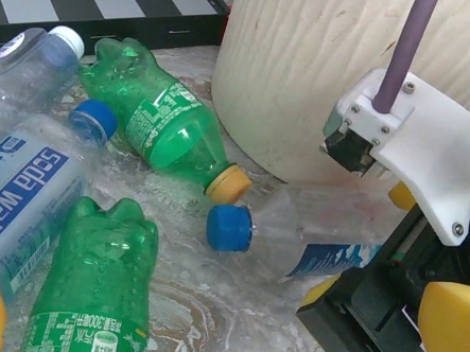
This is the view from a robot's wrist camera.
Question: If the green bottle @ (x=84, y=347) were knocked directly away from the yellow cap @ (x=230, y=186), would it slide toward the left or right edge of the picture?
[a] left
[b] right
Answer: a

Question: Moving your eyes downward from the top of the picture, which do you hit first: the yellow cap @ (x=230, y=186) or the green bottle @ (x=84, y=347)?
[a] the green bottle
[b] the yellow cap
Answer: b

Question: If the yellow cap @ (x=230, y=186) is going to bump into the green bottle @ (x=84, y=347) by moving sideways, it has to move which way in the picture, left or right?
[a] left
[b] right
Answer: a

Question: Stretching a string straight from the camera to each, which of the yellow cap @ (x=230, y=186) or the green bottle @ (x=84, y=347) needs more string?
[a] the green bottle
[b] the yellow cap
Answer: b

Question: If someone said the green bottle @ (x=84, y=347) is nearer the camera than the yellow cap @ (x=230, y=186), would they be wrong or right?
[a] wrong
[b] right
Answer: b

